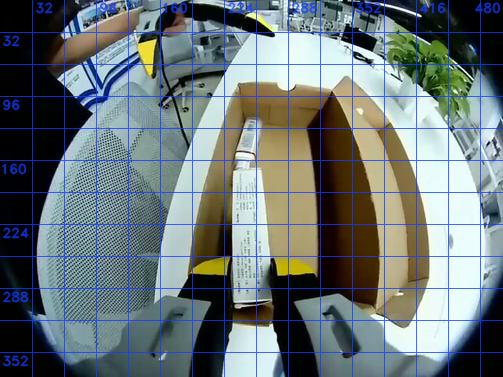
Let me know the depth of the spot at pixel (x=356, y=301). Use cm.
10.2
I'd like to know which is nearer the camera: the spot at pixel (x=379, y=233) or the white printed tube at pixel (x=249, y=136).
spot at pixel (x=379, y=233)
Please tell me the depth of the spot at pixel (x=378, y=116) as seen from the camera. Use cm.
23.2
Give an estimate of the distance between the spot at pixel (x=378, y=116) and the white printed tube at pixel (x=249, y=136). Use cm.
25.7
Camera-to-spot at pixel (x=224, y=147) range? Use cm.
18.8
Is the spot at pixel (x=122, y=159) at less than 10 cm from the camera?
No
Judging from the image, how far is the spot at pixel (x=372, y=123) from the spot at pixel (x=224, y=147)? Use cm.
29.1
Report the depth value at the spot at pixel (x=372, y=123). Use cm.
24.9
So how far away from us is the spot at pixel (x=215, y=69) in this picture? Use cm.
180.5
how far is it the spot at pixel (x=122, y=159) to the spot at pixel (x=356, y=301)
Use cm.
33.8
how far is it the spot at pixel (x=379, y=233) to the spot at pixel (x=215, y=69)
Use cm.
242.4
